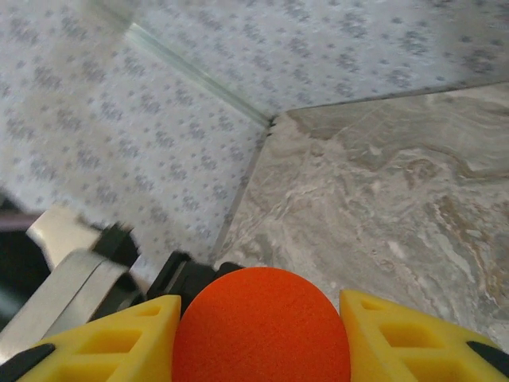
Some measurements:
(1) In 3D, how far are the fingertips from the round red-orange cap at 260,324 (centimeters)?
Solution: approximately 1.1 cm
